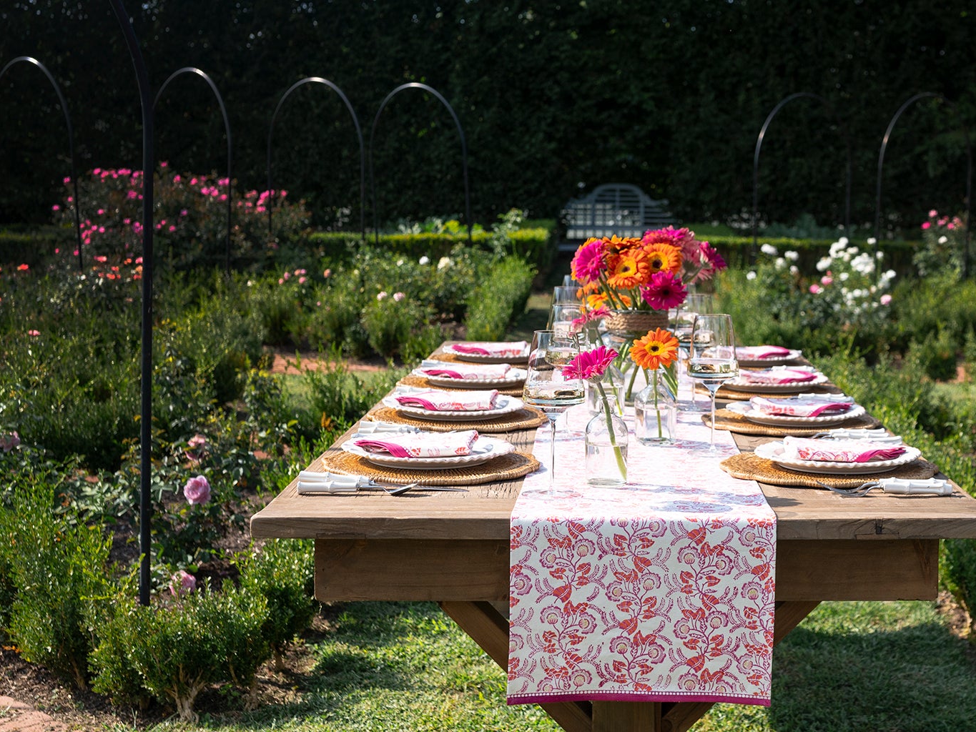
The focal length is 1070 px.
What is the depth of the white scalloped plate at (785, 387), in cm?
301.0
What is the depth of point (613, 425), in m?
2.012
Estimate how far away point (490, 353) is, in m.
3.480
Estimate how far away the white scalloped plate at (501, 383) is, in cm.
303.3
